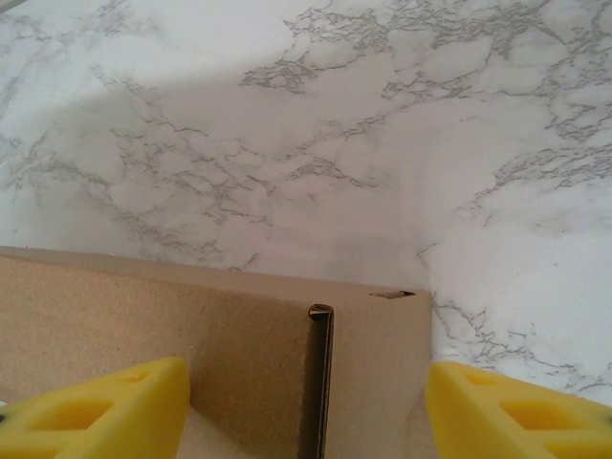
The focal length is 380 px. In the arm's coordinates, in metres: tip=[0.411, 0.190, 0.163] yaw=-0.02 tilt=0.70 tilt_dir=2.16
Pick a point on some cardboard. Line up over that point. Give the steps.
Cardboard: pixel (309, 368)
Going straight down, the gripper lands at: (308, 377)
Error right in the picture: about 0.008 m
Error up in the picture: about 0.006 m
Picture right, in the arm's axes = (cos(yaw), sin(yaw)) = (cos(-0.02), sin(-0.02)) = (1.000, -0.020)
Picture up, in the arm's axes = (-sin(yaw), cos(yaw)) = (0.020, 1.000)
Move = error right * picture right + error up * picture up = 0.008 * (1.000, -0.020) + 0.006 * (0.020, 1.000) = (0.008, 0.006) m
Goal = tip + move = (0.411, 0.190) + (0.008, 0.006) = (0.419, 0.196) m
Distance to move = sqrt(0.008^2 + 0.006^2) = 0.010 m
Lined up before moving (within 0.02 m)? 0.010 < 0.02, so yes
